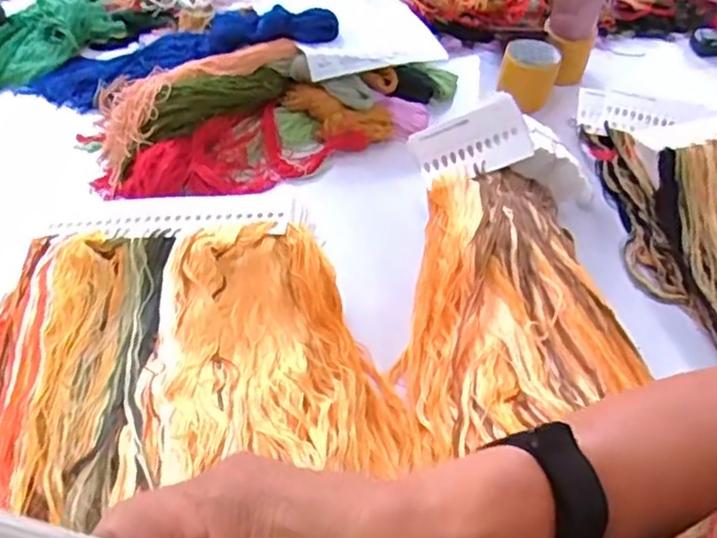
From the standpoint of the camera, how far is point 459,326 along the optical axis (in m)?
0.69

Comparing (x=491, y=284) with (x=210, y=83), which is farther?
(x=210, y=83)

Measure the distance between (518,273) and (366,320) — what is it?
0.29 meters

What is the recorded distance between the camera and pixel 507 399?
2.031 ft

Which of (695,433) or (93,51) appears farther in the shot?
(93,51)

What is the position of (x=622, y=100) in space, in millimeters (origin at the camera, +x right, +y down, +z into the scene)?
(378, -241, 930)

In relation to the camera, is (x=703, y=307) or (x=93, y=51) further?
(x=93, y=51)

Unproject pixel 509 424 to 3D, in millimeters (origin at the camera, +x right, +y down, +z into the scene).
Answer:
(139, 143, 597)

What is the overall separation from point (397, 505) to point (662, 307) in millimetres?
657

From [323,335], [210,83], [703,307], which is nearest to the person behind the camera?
[323,335]

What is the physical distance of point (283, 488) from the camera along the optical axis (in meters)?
0.23

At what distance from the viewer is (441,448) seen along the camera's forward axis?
0.62 meters

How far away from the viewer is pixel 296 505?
0.743 feet

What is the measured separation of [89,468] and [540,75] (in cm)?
83.7

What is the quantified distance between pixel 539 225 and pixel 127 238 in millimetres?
439

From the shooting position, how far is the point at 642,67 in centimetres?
115.2

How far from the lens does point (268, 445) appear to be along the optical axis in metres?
0.55

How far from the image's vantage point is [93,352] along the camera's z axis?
23.04 inches

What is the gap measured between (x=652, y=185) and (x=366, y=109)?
0.40 meters

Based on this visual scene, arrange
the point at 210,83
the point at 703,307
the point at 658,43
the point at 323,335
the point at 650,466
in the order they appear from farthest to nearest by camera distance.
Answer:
the point at 658,43, the point at 210,83, the point at 703,307, the point at 323,335, the point at 650,466

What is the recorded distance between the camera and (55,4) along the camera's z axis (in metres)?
1.02

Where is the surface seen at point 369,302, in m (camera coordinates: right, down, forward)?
(0.015, 0.046, 0.903)

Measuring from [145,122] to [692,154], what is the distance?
703mm
